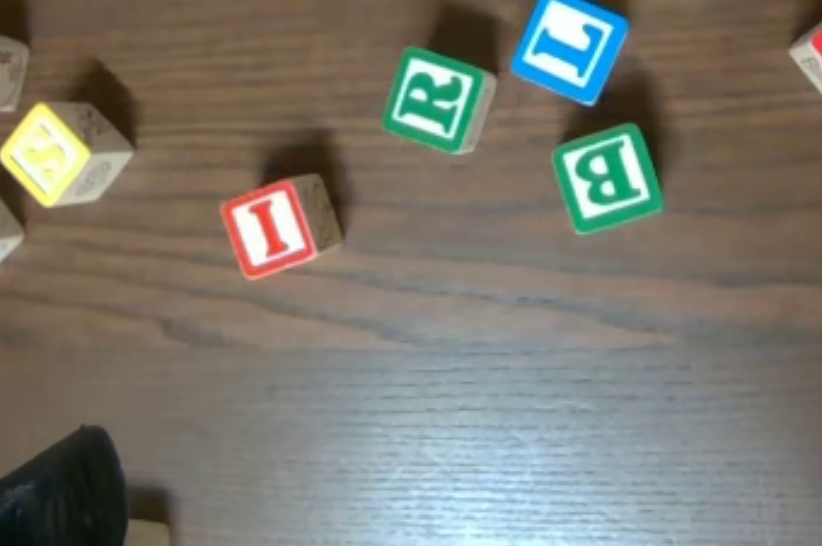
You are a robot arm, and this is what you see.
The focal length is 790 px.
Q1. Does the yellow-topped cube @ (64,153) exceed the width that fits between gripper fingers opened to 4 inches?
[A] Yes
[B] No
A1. B

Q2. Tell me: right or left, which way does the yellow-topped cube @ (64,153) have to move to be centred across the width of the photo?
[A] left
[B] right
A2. B

